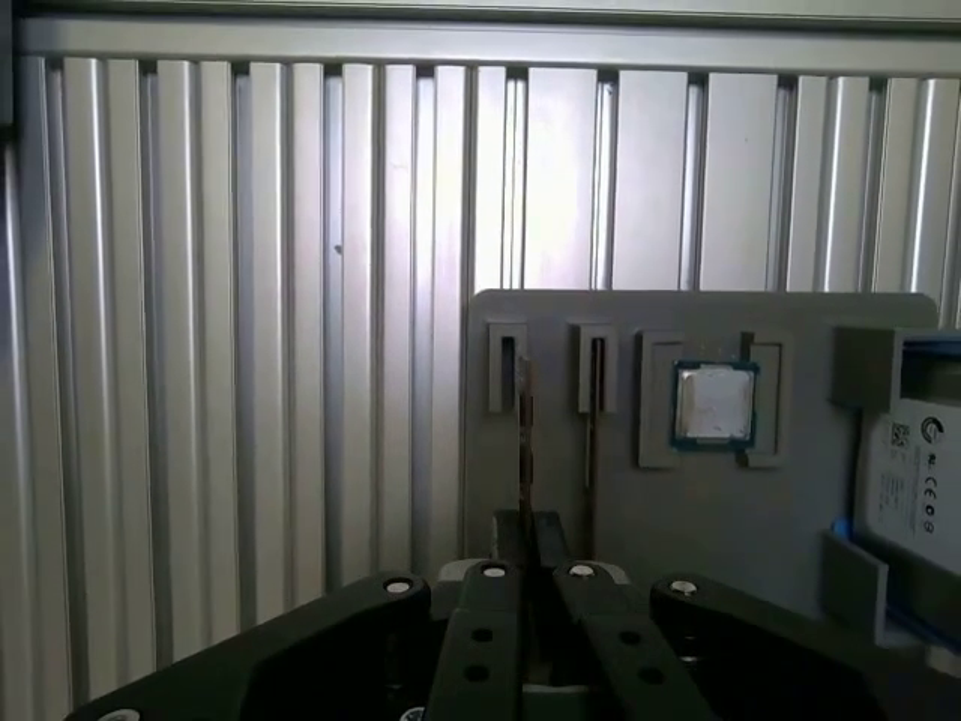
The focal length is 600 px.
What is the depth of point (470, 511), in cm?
26.3
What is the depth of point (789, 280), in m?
0.262
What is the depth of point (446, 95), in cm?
25.4
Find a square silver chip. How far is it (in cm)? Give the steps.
Position in the image: (715, 394)
Endpoints: (713, 441), (715, 363)
Span in pixels = sqrt((715 - 713)^2 + (441 - 363)^2) = 78 px
Physical span ≈ 3.3 cm
Distance from the camera = focal length * physical span / span in pixels = 600 * 3.3 / 78 = 25.4 cm
